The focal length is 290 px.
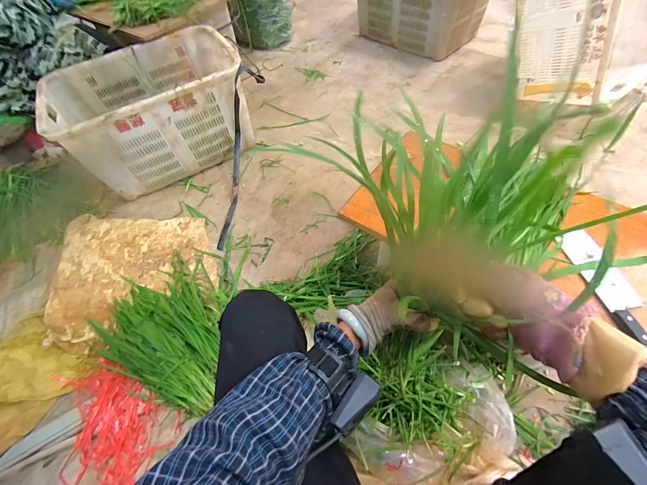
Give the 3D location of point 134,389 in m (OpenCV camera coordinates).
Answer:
(-0.492, 0.383, 0.758)

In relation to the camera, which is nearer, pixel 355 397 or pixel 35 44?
pixel 355 397

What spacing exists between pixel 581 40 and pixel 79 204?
188.5 centimetres

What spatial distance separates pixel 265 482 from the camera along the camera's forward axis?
286mm

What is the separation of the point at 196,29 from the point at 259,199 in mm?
716

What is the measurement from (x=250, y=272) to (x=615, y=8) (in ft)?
4.668

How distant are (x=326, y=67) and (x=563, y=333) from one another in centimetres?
169.9

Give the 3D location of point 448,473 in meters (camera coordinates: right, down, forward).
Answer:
(0.267, 0.493, 0.621)

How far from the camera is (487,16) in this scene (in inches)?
68.33

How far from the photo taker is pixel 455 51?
63.70 inches

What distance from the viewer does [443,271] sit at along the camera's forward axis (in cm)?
34.5

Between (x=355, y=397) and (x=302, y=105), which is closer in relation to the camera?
(x=355, y=397)

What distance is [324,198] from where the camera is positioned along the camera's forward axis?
1100 mm

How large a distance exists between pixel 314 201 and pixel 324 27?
1429 millimetres

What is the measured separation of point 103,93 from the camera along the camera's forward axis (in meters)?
1.113

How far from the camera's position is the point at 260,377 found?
35.7 cm

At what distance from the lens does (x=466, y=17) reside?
142.1cm

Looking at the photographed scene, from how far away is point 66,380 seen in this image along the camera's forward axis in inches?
31.48

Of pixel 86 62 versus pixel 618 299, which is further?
pixel 86 62

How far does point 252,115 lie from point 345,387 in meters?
1.342

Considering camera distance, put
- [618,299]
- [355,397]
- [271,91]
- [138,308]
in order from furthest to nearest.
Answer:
[271,91], [138,308], [618,299], [355,397]

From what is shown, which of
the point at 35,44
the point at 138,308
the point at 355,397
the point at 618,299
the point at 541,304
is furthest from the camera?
the point at 35,44

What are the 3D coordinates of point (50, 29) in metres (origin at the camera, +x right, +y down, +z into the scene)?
(-0.912, -0.714, 0.974)
